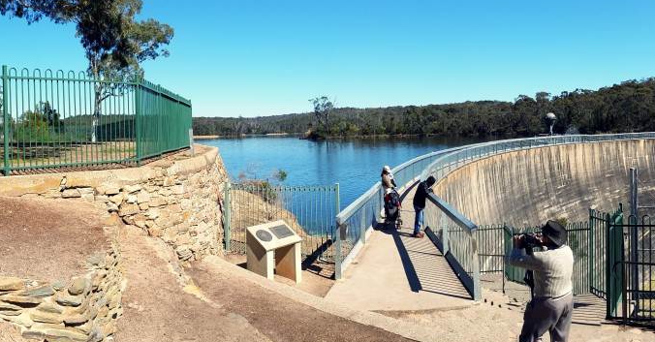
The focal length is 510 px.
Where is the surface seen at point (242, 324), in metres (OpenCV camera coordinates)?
(-0.96, 1.77, 6.24)

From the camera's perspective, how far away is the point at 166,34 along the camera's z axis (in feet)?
108

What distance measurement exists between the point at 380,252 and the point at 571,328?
4.08 m

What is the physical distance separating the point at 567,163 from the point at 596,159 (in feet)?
15.4

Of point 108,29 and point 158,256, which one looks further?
point 108,29

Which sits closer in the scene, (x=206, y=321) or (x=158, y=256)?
(x=206, y=321)

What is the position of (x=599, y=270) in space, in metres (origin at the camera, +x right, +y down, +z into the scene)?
(4.89, 1.80, 8.85)

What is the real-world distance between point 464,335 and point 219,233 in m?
6.72

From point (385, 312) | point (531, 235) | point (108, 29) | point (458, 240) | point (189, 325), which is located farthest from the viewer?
point (108, 29)

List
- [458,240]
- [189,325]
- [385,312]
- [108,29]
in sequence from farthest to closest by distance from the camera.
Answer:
1. [108,29]
2. [458,240]
3. [385,312]
4. [189,325]

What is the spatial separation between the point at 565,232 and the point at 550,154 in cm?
3178

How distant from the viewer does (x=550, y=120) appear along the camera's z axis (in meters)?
23.7

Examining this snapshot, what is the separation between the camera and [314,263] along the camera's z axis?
1074 cm

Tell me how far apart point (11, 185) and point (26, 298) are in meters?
3.25

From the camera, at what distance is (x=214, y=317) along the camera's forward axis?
6381 mm

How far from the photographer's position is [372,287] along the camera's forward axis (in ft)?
27.4

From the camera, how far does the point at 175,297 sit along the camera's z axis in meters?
6.78

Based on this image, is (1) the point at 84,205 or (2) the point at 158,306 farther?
(1) the point at 84,205

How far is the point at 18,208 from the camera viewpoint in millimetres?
7260

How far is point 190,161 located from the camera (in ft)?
32.2

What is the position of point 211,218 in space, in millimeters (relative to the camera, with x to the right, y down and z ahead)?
(-2302, 946, 10821)

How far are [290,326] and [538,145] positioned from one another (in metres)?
30.9

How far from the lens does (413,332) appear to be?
5.85 m
